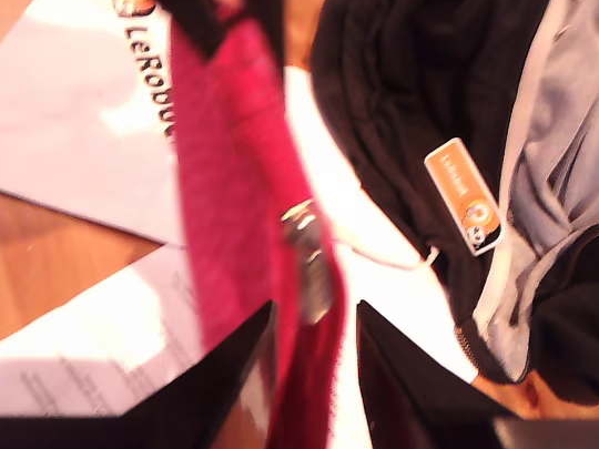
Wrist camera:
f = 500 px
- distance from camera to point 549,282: 40.6 centimeters.
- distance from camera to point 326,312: 13.3 centimeters.
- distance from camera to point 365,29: 44.8 centimeters.
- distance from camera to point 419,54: 46.1 centimeters.
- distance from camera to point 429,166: 45.7 centimeters.
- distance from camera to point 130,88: 39.8 centimeters.
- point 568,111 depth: 38.7 centimeters.
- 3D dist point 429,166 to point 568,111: 11.9 centimeters.
